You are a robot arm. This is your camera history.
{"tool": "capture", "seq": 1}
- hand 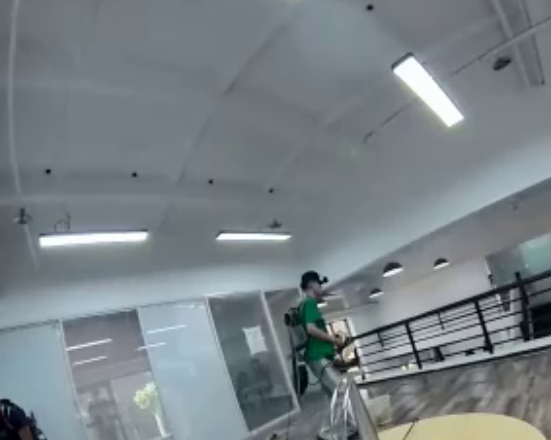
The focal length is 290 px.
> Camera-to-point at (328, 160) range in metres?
Roughly 4.75 m.
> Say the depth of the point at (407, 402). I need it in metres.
2.74 m.
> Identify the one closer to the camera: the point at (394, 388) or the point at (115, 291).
It looks like the point at (394, 388) is nearer.
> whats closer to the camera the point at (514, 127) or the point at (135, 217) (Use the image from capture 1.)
The point at (514, 127) is nearer.
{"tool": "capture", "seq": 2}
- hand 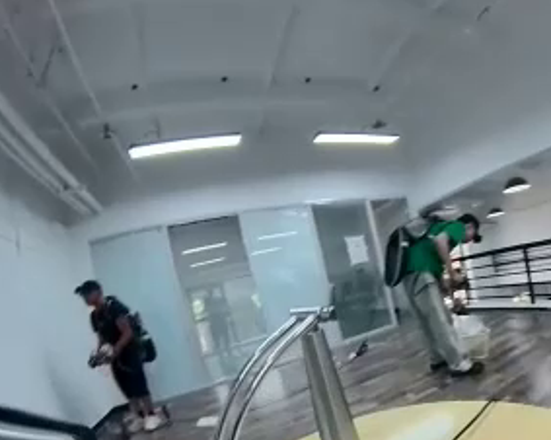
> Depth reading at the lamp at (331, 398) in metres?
It's about 0.21 m away.
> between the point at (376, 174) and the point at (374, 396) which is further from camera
It's the point at (376, 174).
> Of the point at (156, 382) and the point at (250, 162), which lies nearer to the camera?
The point at (156, 382) is closer to the camera.
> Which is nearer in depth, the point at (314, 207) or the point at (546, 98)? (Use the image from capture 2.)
Pretty sure it's the point at (546, 98).
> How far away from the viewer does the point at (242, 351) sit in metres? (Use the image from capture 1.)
It's about 4.74 m away.
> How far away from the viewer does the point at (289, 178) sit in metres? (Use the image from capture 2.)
I'd say 5.08 m.
